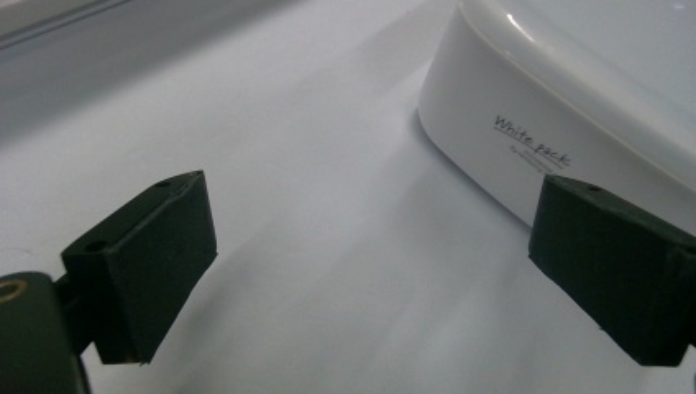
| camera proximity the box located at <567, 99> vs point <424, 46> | box located at <567, 99> |
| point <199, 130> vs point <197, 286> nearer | point <197, 286> |
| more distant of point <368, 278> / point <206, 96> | point <206, 96> |
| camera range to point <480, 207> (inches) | 5.6 |
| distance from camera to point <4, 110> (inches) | 5.1 |
